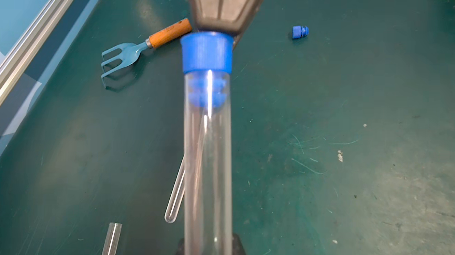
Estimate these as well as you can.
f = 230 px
Operator: Can you see whether the blue stopper located at <207, 46> or the orange handle located at <174, 29> is farther from the camera? Reply in plain English.
Robot: Of the blue stopper located at <207, 46> and the orange handle located at <174, 29>, the more distant from the viewpoint is the orange handle.
Operator: How far do you reckon the blue stopper located at <207, 46> is from the orange handle located at <174, 29>? Reply in plain English.
Robot: distance from the blue stopper located at <207, 46> to the orange handle located at <174, 29> is roughly 361 millimeters
Operator: Width of the blue stopper located at <207, 46> please. Reply in plain English.
Robot: To grasp the blue stopper located at <207, 46>, the gripper must open about 16 millimeters.
